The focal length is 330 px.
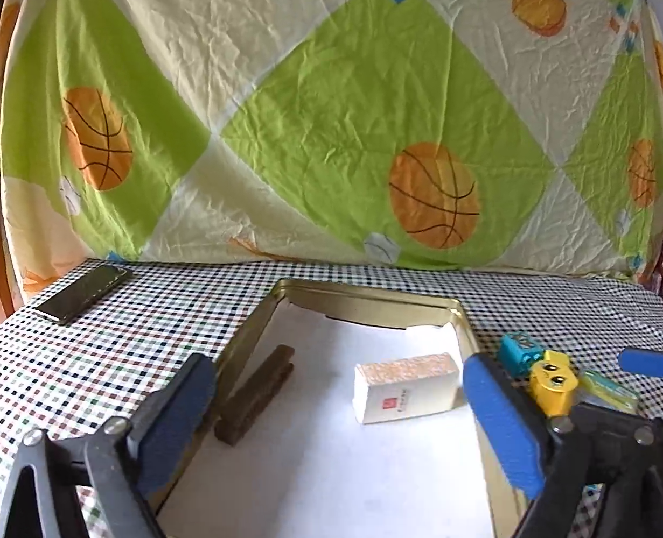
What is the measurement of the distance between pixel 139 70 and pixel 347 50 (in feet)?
0.983

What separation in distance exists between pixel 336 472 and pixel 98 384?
219mm

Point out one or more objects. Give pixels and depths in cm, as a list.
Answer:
- dark flat bar (255, 395): 21.9 cm
- gold tin tray (468, 328): 28.2 cm
- orange-patterned white box (405, 386): 22.2 cm

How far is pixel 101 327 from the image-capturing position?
305 millimetres

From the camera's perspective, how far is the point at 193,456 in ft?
0.586

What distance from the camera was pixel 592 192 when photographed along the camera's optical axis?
478 millimetres

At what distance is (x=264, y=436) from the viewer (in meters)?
0.209

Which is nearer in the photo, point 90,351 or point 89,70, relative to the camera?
point 90,351

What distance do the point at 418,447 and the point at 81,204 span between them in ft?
1.811

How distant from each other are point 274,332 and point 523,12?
61.6 centimetres

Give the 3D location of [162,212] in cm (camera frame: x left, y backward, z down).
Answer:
(25.0, -43.8, -8.2)

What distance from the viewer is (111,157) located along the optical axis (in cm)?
38.7

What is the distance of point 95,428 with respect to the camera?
0.184m

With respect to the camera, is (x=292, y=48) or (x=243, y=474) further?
(x=292, y=48)

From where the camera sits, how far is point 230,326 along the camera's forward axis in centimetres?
34.9

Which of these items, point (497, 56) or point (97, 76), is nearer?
point (97, 76)

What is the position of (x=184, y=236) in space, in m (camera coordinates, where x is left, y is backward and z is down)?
(0.221, -0.460, -0.048)

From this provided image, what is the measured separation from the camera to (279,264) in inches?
20.06
